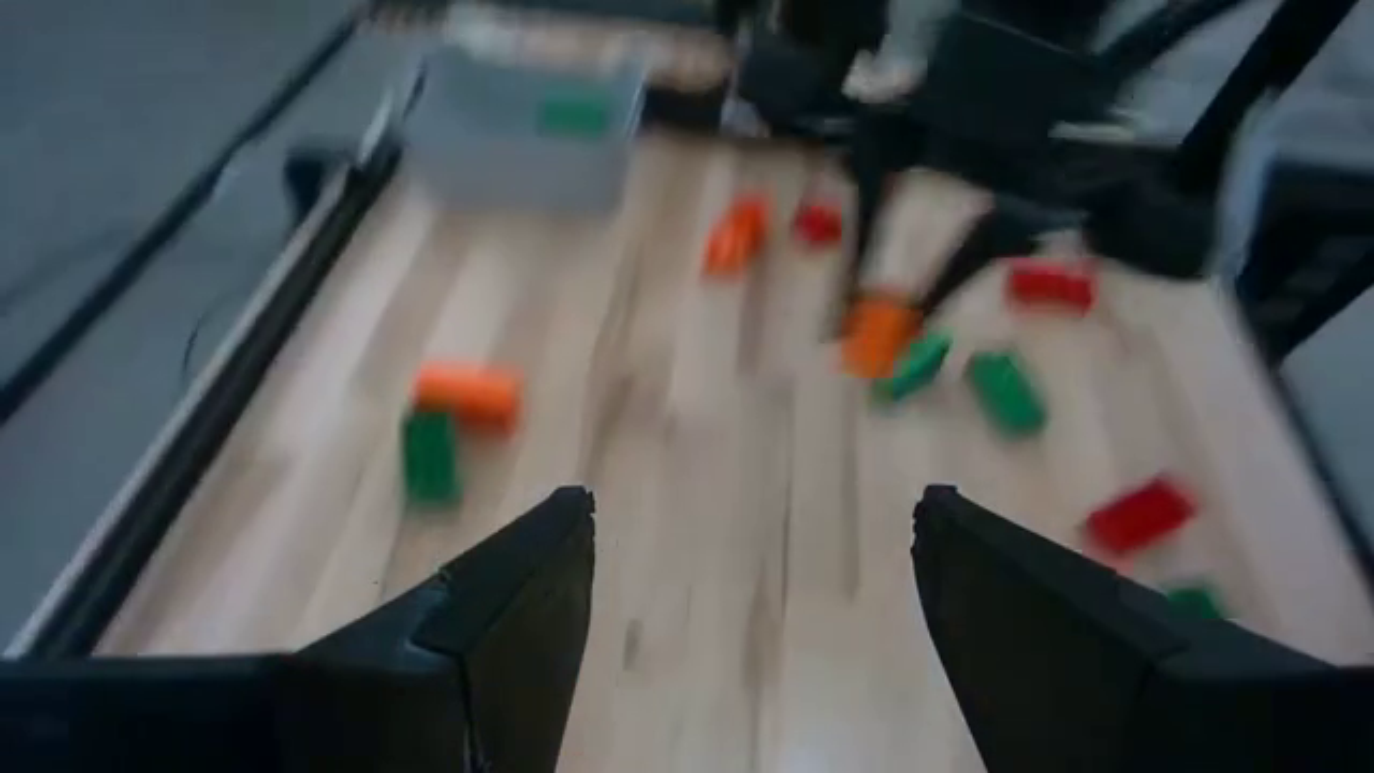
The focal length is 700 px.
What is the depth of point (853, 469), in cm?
45.9
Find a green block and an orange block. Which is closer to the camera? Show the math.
Green block: at (1010, 398), depth ≈ 48.5 cm
Orange block: at (469, 389), depth ≈ 43.8 cm
Comparison: 43.8 < 48.5
Closer to the camera: orange block
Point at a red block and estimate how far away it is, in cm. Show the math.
Location: (1151, 507)
Opposite edges: (1095, 542), (1184, 493)
Span in the image = √((1184 − 1095)² + (542 − 493)²) = 102 px
True span ≈ 6.5 cm
Depth = focal length × true span ÷ span in the image = 700 × 6.5 ÷ 102 = 44.6 cm
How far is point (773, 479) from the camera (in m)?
0.450
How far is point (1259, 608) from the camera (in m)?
0.417
